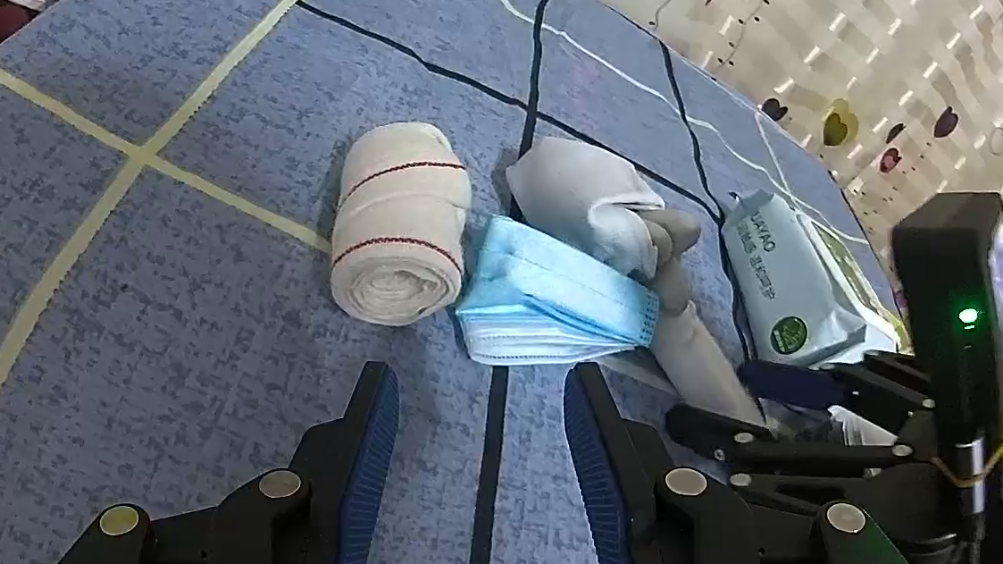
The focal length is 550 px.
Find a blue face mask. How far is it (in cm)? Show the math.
Position in the image: (541, 302)
Opposite edges: (537, 363), (581, 252)
Apparent span = sqrt((581 - 537)**2 + (363 - 252)**2) = 119 px
Actual span ~ 4.7 cm
Depth = focal length * actual span / apparent span = 550 * 4.7 / 119 = 21.7 cm
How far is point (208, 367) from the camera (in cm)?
15.5
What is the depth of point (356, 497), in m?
0.079
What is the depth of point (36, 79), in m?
0.175
